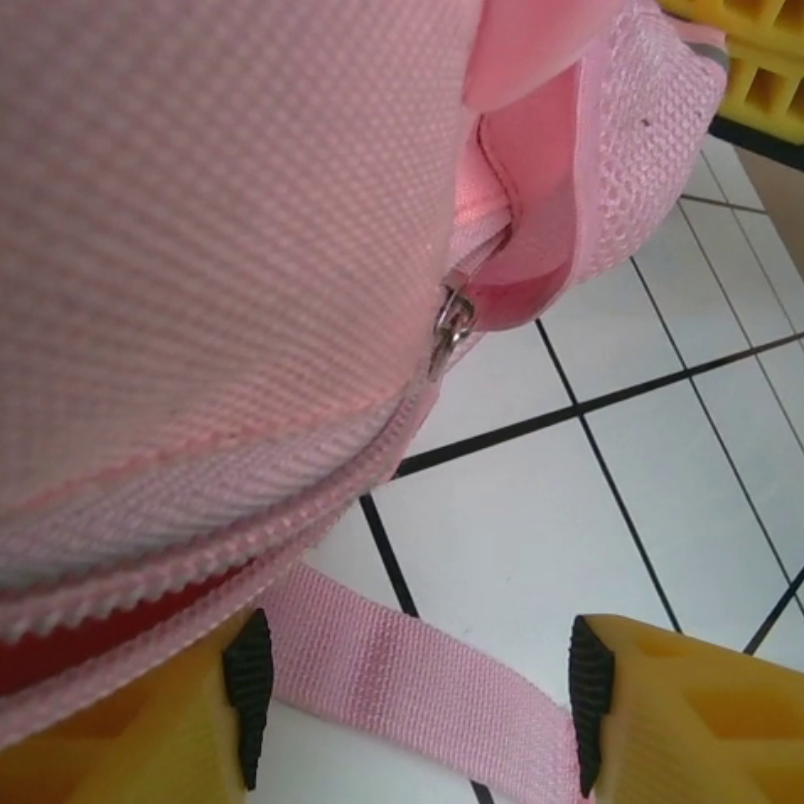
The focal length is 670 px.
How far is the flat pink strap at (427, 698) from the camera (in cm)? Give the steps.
Actual span ≈ 2.5 cm
Edge pixels: (405, 747), (456, 640)
Span in the image = √((456 − 405)² + (747 − 640)²) = 119 px
Depth = focal length × actual span / span in the image = 670 × 2.5 / 119 = 14.1 cm
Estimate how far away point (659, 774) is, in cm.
6.4
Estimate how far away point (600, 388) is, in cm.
23.7
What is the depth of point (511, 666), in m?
0.157
